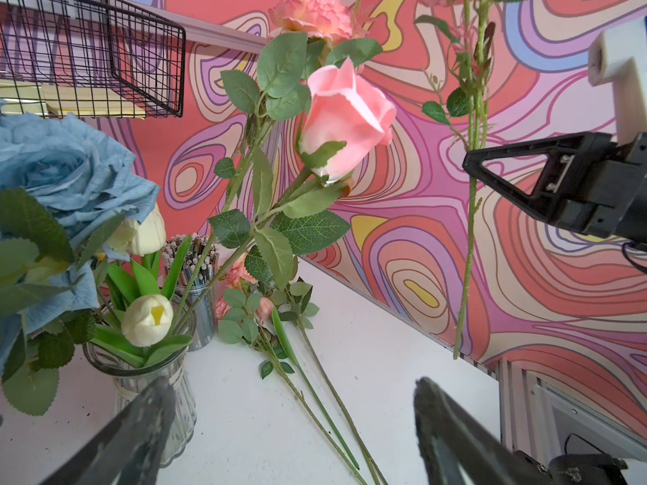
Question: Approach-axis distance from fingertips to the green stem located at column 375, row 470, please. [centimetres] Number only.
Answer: 14.8

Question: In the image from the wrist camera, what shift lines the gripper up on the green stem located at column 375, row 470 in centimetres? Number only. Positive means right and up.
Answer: 12.6, -37.5

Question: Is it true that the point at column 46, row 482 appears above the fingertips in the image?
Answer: no

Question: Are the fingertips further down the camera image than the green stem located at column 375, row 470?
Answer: no

